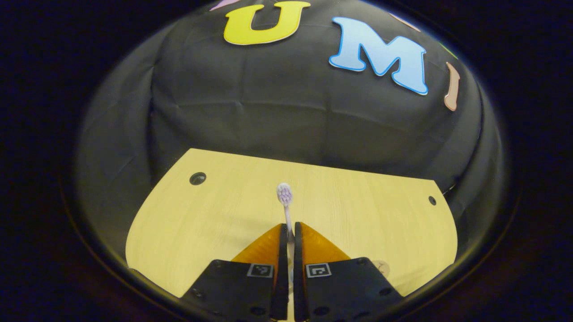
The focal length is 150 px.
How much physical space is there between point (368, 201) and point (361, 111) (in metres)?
0.34

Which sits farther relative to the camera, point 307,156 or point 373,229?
point 307,156

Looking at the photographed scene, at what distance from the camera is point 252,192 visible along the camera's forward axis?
15.05 inches

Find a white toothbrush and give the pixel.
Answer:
(285, 196)

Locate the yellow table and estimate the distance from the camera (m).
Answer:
(201, 214), 0.299 m

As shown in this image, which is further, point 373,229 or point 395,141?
point 395,141

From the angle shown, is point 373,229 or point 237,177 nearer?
point 373,229

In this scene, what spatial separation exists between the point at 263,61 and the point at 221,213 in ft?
1.80

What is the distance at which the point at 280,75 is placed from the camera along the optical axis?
1.300 feet

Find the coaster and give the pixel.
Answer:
[382,268]

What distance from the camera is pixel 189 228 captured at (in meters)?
0.26

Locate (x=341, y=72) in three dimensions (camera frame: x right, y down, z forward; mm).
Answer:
(181, -339, 356)

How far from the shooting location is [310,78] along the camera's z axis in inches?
15.31

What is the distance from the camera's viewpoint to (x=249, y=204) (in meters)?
0.35

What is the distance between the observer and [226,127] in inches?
21.11

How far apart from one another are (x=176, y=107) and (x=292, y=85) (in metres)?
0.56

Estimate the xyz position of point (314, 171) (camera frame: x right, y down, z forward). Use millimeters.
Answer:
(97, 33, 476)

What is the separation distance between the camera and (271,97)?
44.8cm

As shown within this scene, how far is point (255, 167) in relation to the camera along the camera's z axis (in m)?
0.47

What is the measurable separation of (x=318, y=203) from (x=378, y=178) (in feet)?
0.96
